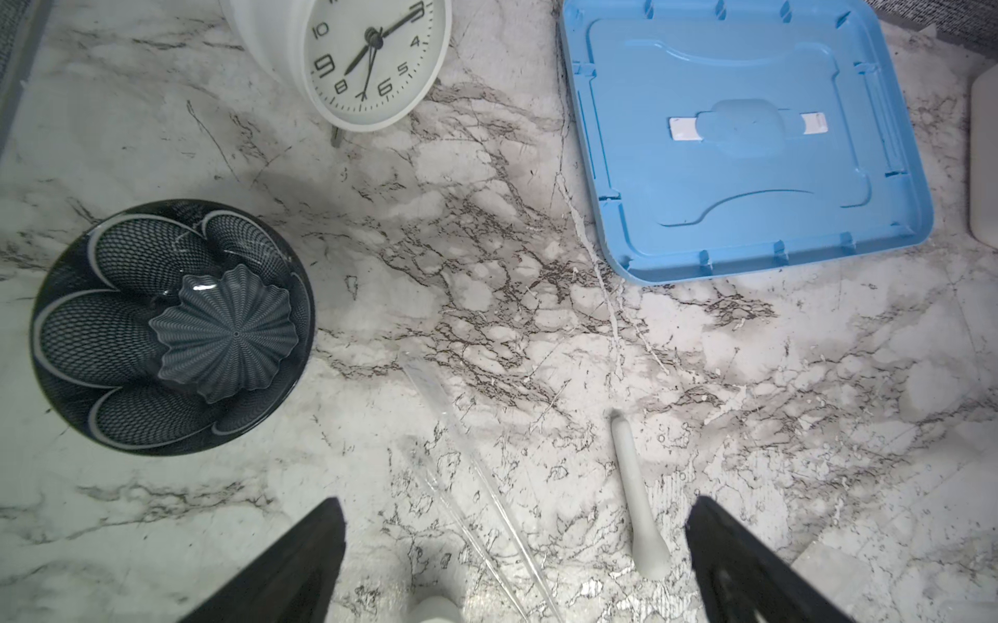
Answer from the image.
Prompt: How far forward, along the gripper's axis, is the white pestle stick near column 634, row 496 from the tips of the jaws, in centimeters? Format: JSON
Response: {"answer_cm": 10.3}

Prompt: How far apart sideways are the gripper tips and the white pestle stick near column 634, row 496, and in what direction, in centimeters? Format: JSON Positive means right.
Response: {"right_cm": 8.7}

